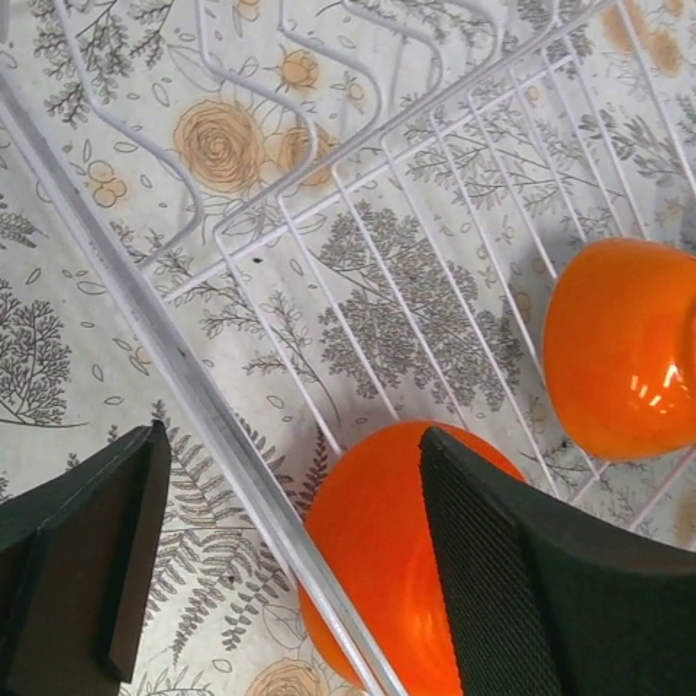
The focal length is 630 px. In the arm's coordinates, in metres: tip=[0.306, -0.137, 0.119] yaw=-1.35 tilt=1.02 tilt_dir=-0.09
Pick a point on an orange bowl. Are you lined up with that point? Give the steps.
Orange bowl: pixel (651, 329)
Going straight down, the gripper lands at: (166, 419)
Offset right in the picture: about 0.197 m
Offset up in the picture: about 0.040 m
Picture right, in the arm's axes = (cos(yaw), sin(yaw)) = (cos(-1.35), sin(-1.35)) = (0.219, -0.976)
Picture up, in the arm's axes = (-sin(yaw), cos(yaw)) = (0.976, 0.219)
Move = offset right * picture right + offset up * picture up = 0.197 * (0.219, -0.976) + 0.040 * (0.976, 0.219) = (0.082, -0.184) m
Target = tip + move = (0.306, -0.137) + (0.082, -0.184) = (0.388, -0.321) m
Length of the move = sqrt(0.082^2 + (-0.184)^2) = 0.201 m
Lined up (within 0.02 m)? 0.201 >= 0.02, so no
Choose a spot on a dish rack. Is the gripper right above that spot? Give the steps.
Dish rack: pixel (511, 94)
Going straight down, the gripper lands at: (166, 419)
Offset right in the picture: about 0.182 m
Offset up in the picture: about 0.173 m
Picture right, in the arm's axes = (cos(yaw), sin(yaw)) = (cos(-1.35), sin(-1.35)) = (0.219, -0.976)
Picture up, in the arm's axes = (-sin(yaw), cos(yaw)) = (0.976, 0.219)
Move = offset right * picture right + offset up * picture up = 0.182 * (0.219, -0.976) + 0.173 * (0.976, 0.219) = (0.209, -0.140) m
Target = tip + move = (0.306, -0.137) + (0.209, -0.140) = (0.515, -0.277) m
Length of the move = sqrt(0.209^2 + (-0.140)^2) = 0.252 m
Lined up (within 0.02 m)? 0.252 >= 0.02, so no
